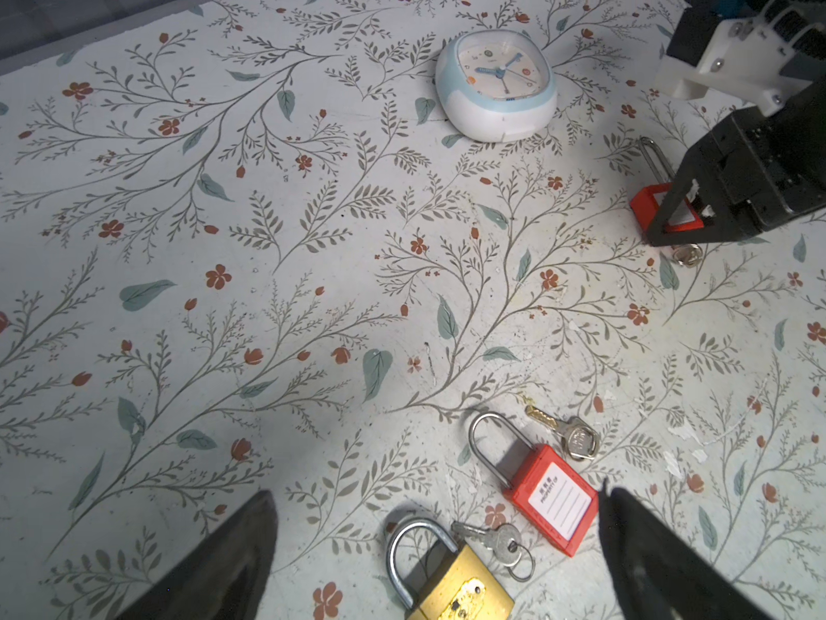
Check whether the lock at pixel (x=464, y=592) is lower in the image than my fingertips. yes
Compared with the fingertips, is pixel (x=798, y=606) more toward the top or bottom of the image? bottom
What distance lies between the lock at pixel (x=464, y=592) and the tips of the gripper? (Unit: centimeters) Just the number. 13.3
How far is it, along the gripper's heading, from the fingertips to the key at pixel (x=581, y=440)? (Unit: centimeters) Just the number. 11.3
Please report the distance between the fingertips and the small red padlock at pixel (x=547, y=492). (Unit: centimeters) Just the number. 14.1
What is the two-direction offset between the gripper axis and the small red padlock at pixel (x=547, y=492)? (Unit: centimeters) 6.7 right / 9.6 down
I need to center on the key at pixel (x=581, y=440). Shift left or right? right
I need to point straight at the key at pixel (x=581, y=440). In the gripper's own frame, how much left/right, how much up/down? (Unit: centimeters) 10.0 right / 9.3 down
